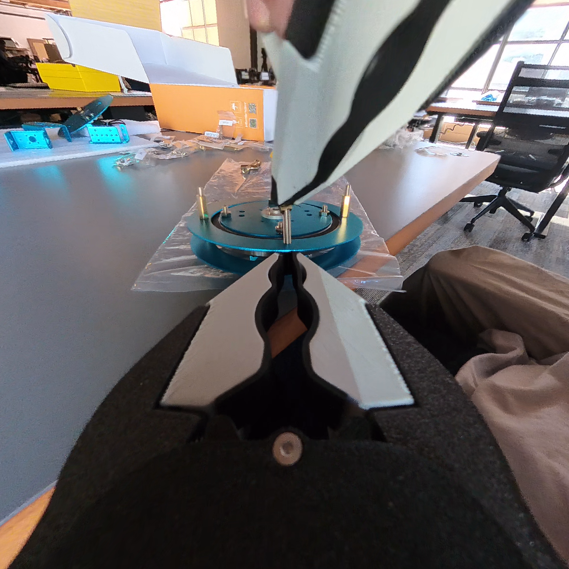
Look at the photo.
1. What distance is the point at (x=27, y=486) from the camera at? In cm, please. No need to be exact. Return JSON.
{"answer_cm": 9}
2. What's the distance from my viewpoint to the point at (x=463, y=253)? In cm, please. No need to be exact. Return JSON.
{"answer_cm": 36}
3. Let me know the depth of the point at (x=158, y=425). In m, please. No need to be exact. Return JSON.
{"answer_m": 0.06}
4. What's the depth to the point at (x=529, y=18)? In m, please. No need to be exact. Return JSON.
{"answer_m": 3.75}
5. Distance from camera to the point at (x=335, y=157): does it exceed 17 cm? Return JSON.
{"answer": false}
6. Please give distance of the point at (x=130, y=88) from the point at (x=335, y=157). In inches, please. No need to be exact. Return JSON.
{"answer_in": 73}
